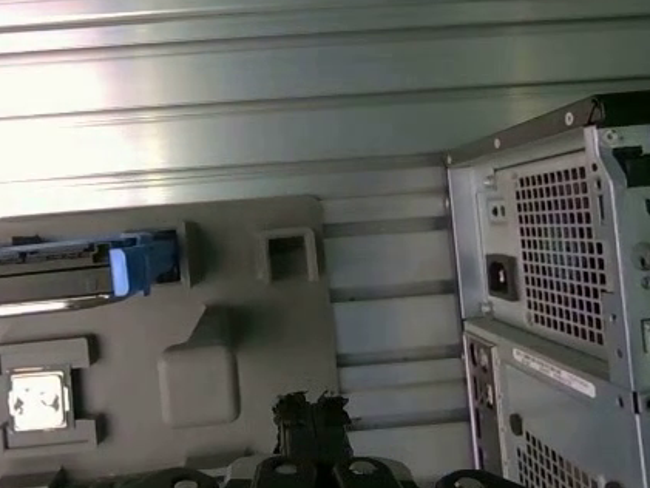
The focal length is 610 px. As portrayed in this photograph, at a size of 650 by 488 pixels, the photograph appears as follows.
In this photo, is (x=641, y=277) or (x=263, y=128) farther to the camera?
(x=263, y=128)

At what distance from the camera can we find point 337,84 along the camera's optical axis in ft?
1.221

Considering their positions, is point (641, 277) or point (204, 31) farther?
point (204, 31)

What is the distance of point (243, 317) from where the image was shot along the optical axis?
14.33 inches

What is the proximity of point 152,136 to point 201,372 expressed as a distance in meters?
0.185

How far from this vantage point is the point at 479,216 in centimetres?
36.9

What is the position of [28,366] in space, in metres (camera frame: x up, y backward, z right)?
(-0.071, -0.340, -0.170)

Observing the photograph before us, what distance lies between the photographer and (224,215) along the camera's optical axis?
362 mm

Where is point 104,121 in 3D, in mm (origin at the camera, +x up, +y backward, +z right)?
(74, -356, -134)

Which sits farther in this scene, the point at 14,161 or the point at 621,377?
the point at 14,161

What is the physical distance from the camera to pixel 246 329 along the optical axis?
36.4 cm

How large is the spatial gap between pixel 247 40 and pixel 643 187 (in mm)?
239

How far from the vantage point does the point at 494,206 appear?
1.140 ft

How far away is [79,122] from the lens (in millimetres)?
354

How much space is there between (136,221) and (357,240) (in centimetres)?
13.4

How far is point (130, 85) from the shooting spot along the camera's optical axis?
0.357m

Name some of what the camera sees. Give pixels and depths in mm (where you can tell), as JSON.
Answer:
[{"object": "disk", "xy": [30, 272], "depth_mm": 208}, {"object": "grey holder", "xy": [223, 338]}]

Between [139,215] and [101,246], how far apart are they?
0.150 metres
